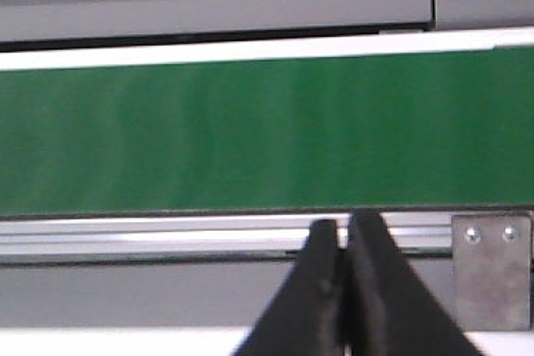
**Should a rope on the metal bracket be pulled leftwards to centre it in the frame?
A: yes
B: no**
A

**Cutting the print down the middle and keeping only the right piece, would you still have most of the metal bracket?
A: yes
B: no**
A

